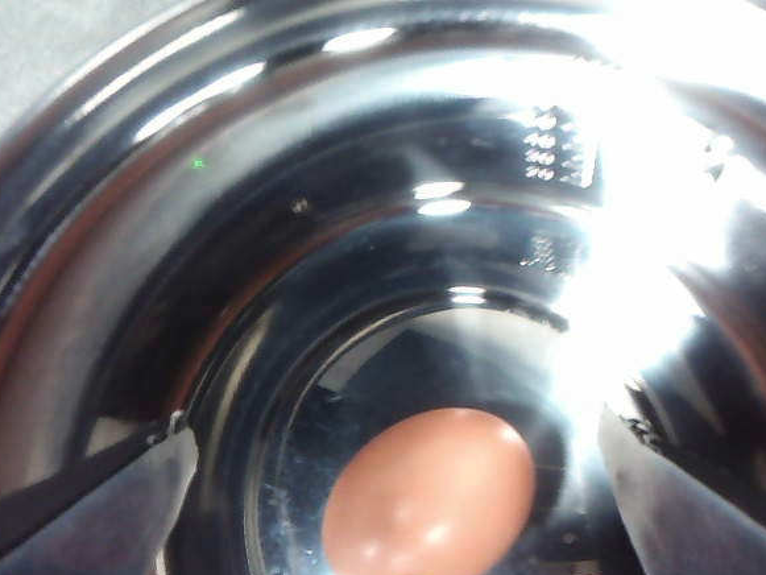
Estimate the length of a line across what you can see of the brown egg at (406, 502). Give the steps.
Real size ≈ 5.1 cm
Edges: (325, 508), (534, 494)
Size in the image = √((534 − 325)² + (508 − 494)²) = 209 px
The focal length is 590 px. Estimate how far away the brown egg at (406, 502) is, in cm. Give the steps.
Depth = focal length × real size / size in the image = 590 × 5.1 / 209 = 14.4 cm
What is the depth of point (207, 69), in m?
0.128
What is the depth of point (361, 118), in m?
0.145
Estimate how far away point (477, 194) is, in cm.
16.7
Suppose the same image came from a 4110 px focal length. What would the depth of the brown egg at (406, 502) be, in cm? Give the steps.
Depth = focal length × real size / size in the image = 4110 × 5.1 / 209 = 100.3 cm
